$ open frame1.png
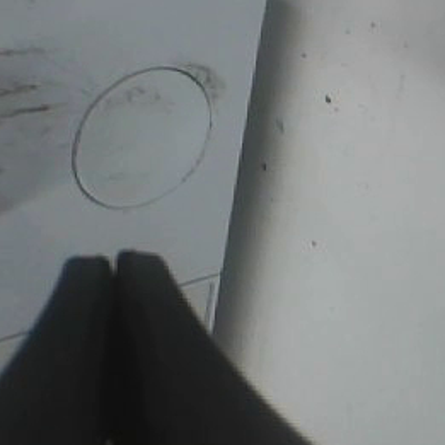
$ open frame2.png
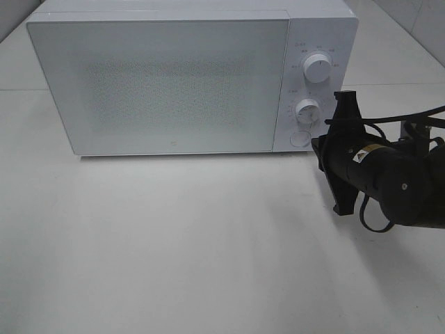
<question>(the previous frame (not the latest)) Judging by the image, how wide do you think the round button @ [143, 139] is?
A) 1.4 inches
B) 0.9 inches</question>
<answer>A) 1.4 inches</answer>
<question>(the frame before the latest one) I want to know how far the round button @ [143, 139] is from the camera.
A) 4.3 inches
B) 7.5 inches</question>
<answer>B) 7.5 inches</answer>
